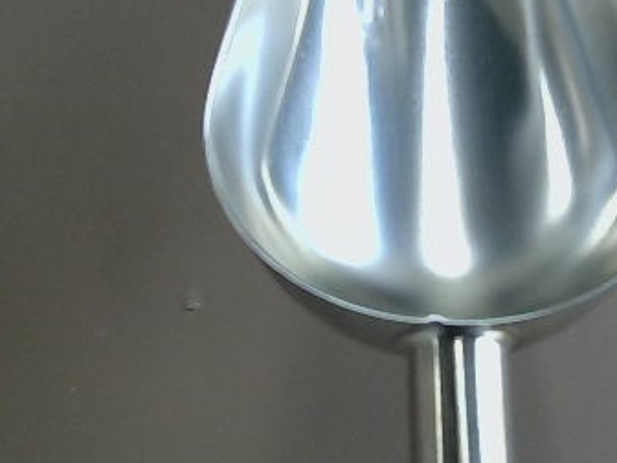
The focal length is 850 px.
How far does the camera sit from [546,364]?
296mm

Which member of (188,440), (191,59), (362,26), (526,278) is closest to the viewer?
(526,278)

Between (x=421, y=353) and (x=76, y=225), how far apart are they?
22.4 cm

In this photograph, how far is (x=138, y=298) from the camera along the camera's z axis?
319 mm

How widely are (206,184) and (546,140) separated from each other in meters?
0.187

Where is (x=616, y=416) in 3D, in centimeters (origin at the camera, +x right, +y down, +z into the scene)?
(10.8, 6.5, 29.0)

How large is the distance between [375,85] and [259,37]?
24 millimetres

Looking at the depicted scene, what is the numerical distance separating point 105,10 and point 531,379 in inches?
8.39

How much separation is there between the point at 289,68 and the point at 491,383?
0.236 feet

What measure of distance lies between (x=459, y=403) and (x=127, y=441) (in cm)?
21.5

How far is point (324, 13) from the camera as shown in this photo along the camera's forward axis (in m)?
0.169

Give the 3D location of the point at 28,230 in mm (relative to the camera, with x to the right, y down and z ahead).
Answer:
(-104, 0, 328)

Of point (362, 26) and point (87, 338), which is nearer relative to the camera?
point (362, 26)

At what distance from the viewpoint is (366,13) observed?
0.170 m

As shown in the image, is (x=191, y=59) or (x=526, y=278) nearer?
(x=526, y=278)

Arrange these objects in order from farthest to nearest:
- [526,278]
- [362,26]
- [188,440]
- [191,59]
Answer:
[191,59], [188,440], [362,26], [526,278]

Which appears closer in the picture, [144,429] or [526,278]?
[526,278]

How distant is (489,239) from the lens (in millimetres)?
145

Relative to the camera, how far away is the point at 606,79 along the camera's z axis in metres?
0.159

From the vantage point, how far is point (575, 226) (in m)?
0.145

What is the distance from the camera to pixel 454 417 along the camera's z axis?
120 millimetres

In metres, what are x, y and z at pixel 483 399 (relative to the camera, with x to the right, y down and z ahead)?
(0.026, 0.025, 0.123)

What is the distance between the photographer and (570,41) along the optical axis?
16.3cm
